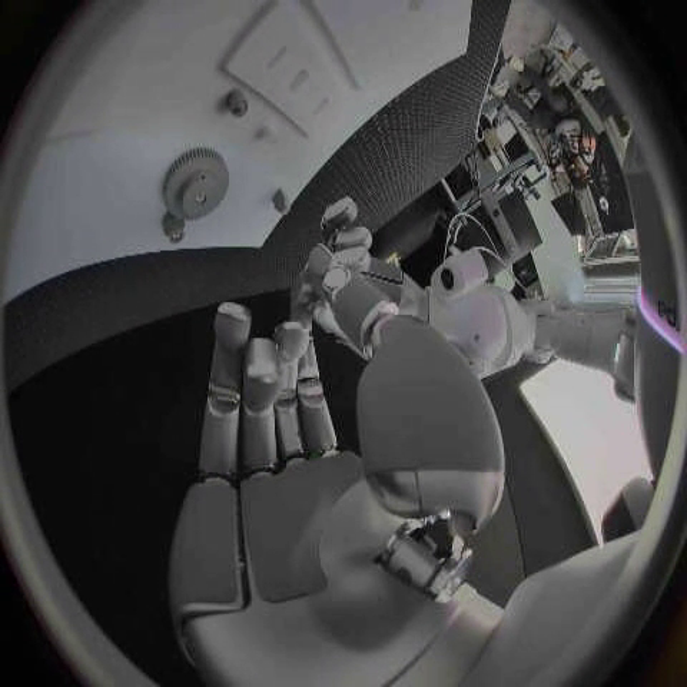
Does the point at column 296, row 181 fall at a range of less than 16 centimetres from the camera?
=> nope
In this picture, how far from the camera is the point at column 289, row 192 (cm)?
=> 22.6 centimetres
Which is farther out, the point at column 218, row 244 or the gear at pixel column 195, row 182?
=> the point at column 218, row 244
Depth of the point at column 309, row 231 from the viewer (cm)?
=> 36.4 centimetres
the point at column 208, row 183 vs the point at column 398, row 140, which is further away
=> the point at column 398, row 140
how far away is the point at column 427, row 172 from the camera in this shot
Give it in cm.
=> 38.9 centimetres
